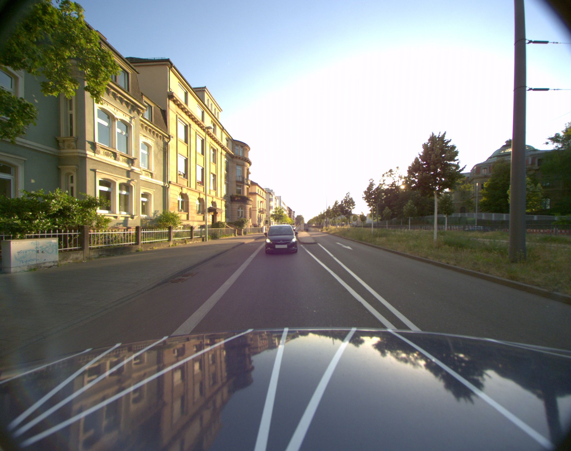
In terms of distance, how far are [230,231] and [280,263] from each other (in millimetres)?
18731

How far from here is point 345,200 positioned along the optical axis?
29959mm

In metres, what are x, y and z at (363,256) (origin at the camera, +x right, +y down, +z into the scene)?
(3.81, 1.45, 9.95)

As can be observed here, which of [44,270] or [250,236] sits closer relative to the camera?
[44,270]

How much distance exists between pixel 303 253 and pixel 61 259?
10.1 meters

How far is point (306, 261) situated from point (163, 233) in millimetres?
11616

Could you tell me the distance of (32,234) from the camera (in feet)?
20.6

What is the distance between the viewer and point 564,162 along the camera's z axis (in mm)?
41945

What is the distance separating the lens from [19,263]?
595 centimetres

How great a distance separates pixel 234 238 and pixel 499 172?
6397 centimetres

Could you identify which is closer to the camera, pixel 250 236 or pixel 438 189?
pixel 438 189

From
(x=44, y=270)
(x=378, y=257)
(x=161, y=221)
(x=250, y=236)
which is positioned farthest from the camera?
(x=250, y=236)

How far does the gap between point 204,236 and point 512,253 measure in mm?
18630

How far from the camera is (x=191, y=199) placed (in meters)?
22.2

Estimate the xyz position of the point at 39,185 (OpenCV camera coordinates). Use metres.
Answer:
(-11.70, -2.00, 9.51)

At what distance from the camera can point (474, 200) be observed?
205 feet

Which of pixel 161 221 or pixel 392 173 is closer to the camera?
pixel 161 221

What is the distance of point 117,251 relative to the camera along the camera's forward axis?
9.40 metres

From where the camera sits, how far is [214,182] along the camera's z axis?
28631mm

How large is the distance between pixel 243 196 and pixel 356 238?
72.8 ft

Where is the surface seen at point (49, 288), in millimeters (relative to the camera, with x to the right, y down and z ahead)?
(-6234, 1587, 5260)

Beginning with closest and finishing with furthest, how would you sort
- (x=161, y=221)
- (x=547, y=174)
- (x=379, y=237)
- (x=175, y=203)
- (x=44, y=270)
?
1. (x=44, y=270)
2. (x=161, y=221)
3. (x=379, y=237)
4. (x=175, y=203)
5. (x=547, y=174)

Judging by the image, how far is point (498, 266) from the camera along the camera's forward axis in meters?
6.42
